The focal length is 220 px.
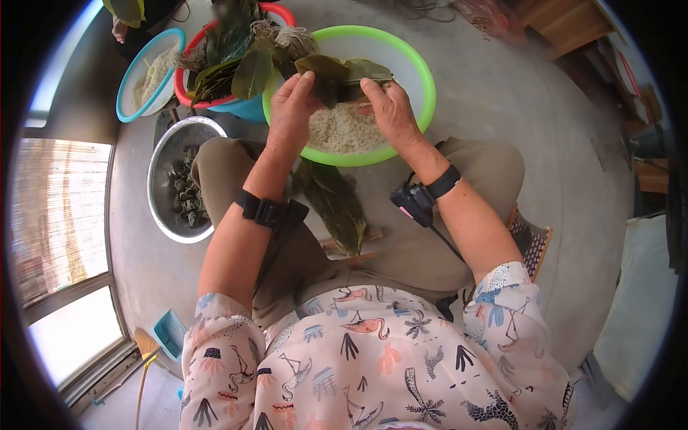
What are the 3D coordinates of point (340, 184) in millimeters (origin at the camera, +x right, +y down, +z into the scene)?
(-32, -120, 767)

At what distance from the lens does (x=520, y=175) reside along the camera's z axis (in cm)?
27.6

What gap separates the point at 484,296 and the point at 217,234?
0.353m

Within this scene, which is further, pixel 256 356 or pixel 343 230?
pixel 343 230

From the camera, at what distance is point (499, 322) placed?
0.198 meters

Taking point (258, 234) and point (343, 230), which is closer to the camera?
point (258, 234)

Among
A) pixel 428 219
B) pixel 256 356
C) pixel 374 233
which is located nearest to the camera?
pixel 256 356

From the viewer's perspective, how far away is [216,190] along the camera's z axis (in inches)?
11.44

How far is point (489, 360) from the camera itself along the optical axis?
6.54 inches

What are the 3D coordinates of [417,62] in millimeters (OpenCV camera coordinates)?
(154, -353, 388)

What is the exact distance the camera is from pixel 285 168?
285mm

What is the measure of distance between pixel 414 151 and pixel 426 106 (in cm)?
21.4

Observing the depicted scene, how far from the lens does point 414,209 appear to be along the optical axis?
298mm

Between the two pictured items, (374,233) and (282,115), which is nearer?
(282,115)

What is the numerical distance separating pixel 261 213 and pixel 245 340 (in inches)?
6.46

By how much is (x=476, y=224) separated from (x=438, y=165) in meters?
0.092

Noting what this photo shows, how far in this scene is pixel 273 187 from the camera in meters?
0.280

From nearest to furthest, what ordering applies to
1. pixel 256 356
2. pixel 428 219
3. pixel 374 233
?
pixel 256 356 → pixel 428 219 → pixel 374 233

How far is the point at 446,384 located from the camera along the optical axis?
16.0cm

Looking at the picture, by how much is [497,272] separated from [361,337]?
0.201 metres

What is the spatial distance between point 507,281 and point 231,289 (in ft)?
1.194

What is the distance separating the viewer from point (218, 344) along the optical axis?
180mm

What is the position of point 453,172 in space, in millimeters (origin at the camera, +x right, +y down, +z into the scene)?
(137, -61, 261)
